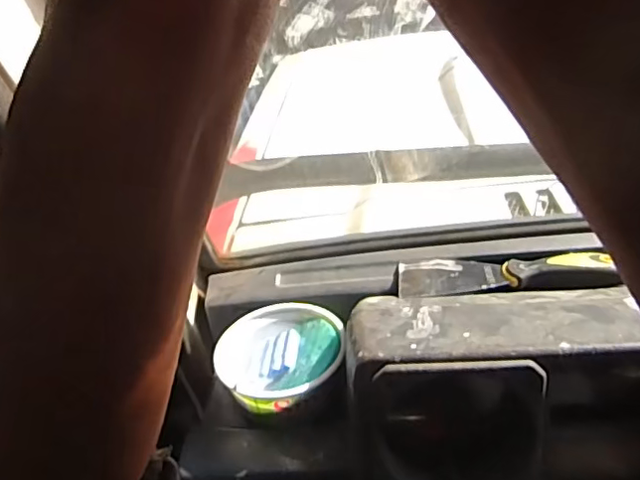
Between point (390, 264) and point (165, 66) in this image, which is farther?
point (390, 264)

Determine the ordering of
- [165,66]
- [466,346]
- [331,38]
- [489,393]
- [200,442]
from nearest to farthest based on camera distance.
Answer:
[165,66]
[331,38]
[466,346]
[489,393]
[200,442]

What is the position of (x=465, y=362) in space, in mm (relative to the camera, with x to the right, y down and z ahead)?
(96, 81, 370)

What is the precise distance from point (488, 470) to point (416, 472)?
2.09 inches

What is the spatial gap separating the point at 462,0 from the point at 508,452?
0.382 metres

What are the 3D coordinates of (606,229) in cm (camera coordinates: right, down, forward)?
(7.6, -0.3, 14.7)

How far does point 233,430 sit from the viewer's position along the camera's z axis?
1.626 feet

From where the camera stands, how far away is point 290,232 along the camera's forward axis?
2.653ft

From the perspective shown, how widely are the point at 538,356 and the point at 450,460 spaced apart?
119 mm

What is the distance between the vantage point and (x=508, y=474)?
1.355 ft

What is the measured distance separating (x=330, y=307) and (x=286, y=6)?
0.324 m

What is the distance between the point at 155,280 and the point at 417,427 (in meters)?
0.352

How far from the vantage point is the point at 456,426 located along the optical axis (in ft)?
1.448

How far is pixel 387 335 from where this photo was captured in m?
0.405

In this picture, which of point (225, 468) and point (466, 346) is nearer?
point (466, 346)

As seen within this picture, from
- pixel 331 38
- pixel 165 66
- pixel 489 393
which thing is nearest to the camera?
pixel 165 66

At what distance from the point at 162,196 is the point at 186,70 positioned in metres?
0.034

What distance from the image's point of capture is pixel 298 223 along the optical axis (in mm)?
816

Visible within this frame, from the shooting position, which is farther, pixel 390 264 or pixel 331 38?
pixel 390 264

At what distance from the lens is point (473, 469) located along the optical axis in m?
0.422

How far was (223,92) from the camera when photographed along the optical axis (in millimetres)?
127

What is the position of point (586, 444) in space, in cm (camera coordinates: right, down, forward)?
(19.1, 14.7, 40.0)

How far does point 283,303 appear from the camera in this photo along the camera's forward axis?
54.8 centimetres
